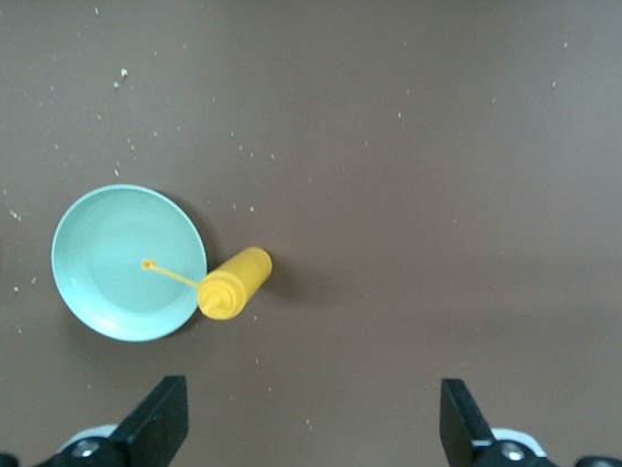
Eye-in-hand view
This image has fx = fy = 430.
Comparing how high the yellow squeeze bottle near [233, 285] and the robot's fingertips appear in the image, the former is higher.
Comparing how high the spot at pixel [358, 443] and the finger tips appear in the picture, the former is lower.
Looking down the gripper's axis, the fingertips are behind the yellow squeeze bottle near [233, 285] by 25.1 cm.
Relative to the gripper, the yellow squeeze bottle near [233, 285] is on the left.
